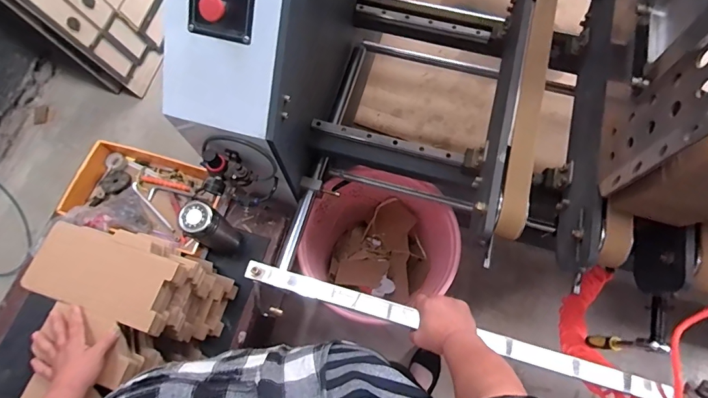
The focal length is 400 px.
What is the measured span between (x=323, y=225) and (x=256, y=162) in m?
0.44

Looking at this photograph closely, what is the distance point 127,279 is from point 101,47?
1760 mm

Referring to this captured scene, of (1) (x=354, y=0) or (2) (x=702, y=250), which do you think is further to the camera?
(1) (x=354, y=0)

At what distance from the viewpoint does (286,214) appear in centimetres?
102.5

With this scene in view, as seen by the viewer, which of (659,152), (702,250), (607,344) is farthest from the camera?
(607,344)

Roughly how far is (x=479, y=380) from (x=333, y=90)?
34.37 inches

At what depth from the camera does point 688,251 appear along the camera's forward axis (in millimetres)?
645

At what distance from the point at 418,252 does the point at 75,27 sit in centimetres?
188.9

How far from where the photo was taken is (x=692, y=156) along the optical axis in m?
0.50

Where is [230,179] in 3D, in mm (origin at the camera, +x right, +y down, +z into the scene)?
(-269, -43, 870)

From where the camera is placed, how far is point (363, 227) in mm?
1433

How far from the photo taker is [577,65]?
3.013 feet

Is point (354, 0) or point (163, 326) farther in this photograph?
point (354, 0)

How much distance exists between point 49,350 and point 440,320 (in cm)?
60.7

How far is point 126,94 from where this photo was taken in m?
2.04

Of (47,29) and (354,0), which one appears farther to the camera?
(47,29)

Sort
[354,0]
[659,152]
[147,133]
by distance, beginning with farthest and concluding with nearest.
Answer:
[147,133] > [354,0] > [659,152]

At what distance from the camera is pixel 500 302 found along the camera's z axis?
1356 mm

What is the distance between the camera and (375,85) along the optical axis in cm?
171.0

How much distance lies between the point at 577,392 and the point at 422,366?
0.47m

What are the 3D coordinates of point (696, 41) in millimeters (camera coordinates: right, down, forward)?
(438, -202, 513)

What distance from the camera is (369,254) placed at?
1.40m

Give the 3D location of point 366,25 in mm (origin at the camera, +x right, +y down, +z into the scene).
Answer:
(33, -474, 1097)
